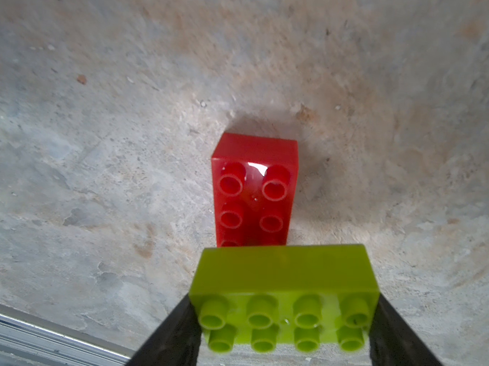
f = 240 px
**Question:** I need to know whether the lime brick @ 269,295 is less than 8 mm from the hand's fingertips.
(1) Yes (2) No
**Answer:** (2) No

